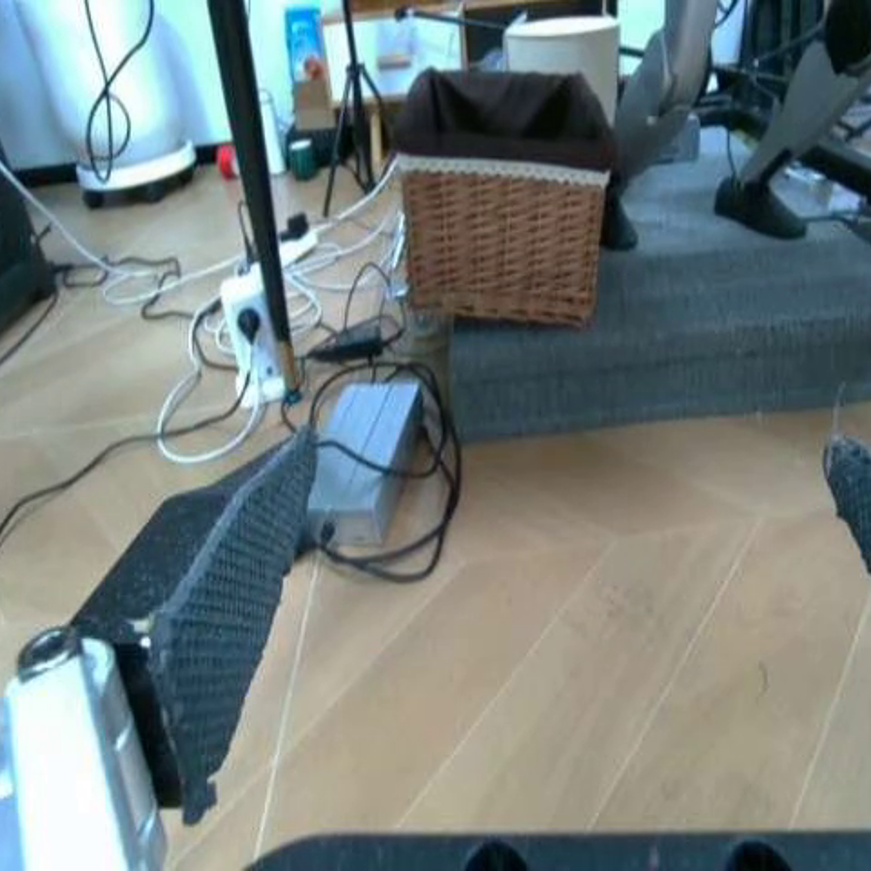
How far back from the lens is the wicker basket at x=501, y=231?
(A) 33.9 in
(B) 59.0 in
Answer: (A) 33.9 in
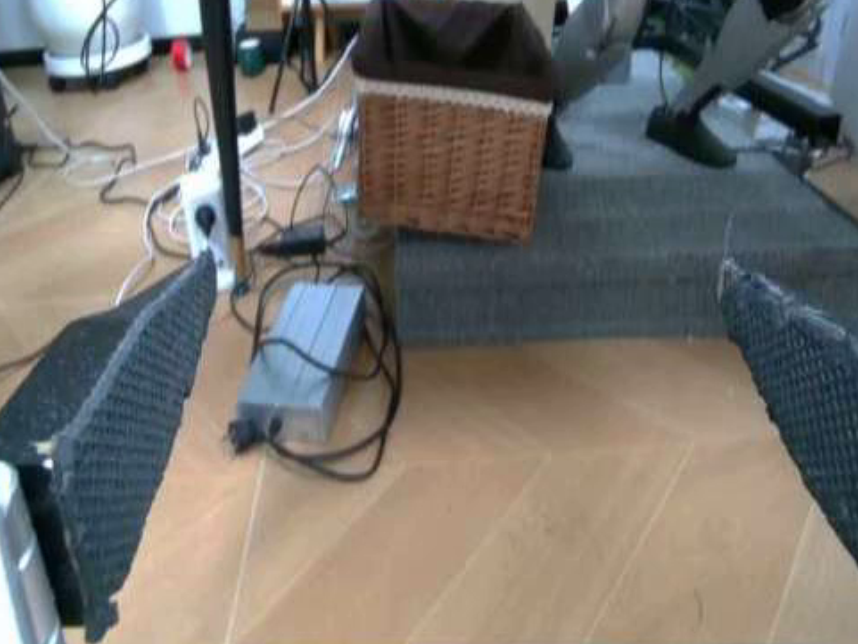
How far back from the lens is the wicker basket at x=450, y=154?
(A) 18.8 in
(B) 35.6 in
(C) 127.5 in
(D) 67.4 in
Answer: (B) 35.6 in
